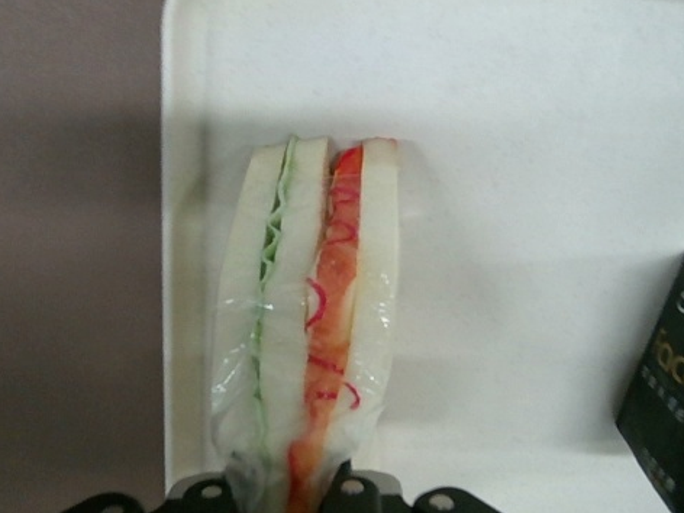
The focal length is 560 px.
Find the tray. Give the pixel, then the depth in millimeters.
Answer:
(557, 96), 178 millimeters

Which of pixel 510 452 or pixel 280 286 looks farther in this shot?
pixel 510 452

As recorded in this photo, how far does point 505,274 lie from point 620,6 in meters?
0.095

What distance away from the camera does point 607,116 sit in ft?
0.587

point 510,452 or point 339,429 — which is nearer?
point 339,429

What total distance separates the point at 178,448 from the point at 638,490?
0.602 ft

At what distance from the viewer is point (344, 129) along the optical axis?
18.7 cm

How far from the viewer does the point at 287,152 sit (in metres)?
0.171

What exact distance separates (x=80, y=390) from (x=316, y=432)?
138 mm

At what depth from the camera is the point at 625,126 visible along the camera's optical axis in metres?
0.180

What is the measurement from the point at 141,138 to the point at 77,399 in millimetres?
107

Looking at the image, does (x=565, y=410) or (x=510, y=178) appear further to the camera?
(x=565, y=410)

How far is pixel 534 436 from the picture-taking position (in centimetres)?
21.6

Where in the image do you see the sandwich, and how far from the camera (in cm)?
[310, 299], 14.4 cm

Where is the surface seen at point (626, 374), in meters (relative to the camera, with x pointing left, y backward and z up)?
(-0.107, -0.207, -0.045)

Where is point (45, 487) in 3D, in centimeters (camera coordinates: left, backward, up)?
(12.1, -24.0, -9.5)

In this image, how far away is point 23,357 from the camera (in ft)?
0.735

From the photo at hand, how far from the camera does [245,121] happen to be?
0.188 metres

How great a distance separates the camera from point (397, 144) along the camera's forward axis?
187 mm
